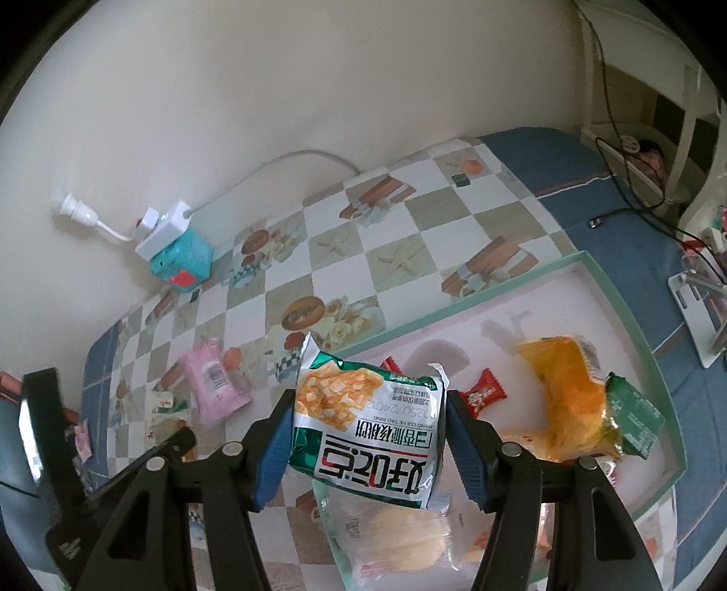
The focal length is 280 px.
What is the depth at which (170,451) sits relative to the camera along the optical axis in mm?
128

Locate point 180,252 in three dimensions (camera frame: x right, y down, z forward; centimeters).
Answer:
(-27.5, -9.9, 33.3)

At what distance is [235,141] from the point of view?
28.9 centimetres

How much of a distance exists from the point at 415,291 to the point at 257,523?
0.281m

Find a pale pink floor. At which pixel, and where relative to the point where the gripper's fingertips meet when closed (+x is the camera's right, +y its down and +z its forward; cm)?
(570, 312), offset (18.2, -4.4, 7.6)

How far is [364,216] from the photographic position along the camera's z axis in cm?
33.6

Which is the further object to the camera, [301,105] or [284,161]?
[284,161]

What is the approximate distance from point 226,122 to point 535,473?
1.414 ft

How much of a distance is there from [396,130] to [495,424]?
1.279ft

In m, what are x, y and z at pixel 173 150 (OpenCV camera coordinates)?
(-0.269, -0.235, 0.261)

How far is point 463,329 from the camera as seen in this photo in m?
0.232

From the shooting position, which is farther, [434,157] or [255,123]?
[434,157]

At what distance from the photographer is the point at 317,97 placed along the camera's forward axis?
0.273m

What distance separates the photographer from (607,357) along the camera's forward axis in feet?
0.577

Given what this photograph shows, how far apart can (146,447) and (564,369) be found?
0.508m

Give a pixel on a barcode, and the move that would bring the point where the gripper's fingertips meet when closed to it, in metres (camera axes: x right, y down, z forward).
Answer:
(215, 373), offset (-0.163, 0.020, 0.133)

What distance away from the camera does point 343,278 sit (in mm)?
301

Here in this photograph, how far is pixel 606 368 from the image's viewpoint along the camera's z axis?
17.2 centimetres

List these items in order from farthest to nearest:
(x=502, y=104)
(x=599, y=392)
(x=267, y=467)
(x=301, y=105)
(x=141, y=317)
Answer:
(x=141, y=317), (x=502, y=104), (x=301, y=105), (x=599, y=392), (x=267, y=467)
